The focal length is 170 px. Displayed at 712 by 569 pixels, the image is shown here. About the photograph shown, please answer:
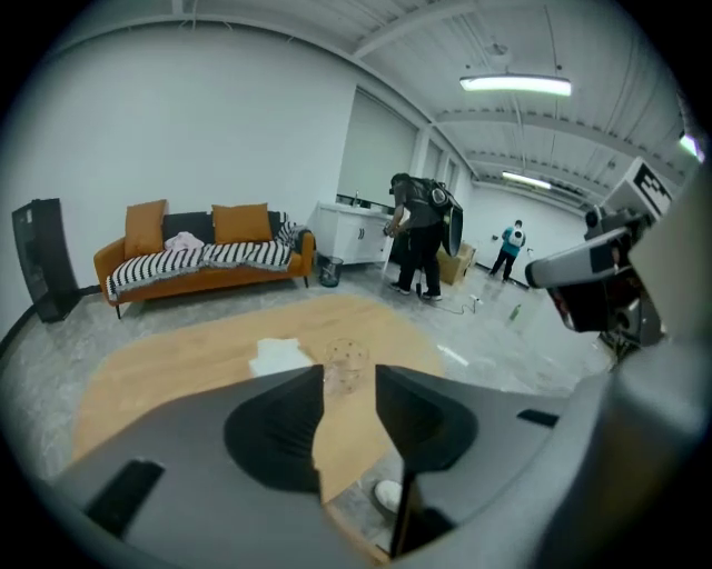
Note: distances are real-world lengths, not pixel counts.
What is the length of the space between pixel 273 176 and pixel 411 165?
99.25 inches

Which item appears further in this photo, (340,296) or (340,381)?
(340,296)

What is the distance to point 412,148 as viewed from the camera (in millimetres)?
2509

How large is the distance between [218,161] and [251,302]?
1.34 metres

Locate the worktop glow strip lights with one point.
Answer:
(515, 83)

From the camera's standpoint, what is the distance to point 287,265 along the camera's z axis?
1.27 m

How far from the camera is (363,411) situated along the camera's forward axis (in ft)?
0.93

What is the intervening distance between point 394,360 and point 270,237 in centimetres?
158.1

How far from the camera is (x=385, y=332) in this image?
518 millimetres

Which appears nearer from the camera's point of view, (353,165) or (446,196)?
(446,196)

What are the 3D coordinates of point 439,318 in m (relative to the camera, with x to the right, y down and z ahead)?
(0.836, 0.329, 1.527)

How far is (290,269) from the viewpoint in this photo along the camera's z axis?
1.33 metres

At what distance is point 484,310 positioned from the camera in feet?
6.08

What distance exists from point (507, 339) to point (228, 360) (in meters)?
2.19

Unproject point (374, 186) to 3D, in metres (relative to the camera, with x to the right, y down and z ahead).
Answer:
(0.316, -1.570, 2.437)

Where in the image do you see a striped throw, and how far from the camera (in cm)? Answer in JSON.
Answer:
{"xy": [217, 256], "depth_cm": 100.4}

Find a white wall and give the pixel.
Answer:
(167, 122)

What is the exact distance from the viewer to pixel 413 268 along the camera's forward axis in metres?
1.69

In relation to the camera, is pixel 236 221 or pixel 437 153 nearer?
pixel 236 221

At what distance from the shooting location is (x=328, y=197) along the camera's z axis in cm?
192.2
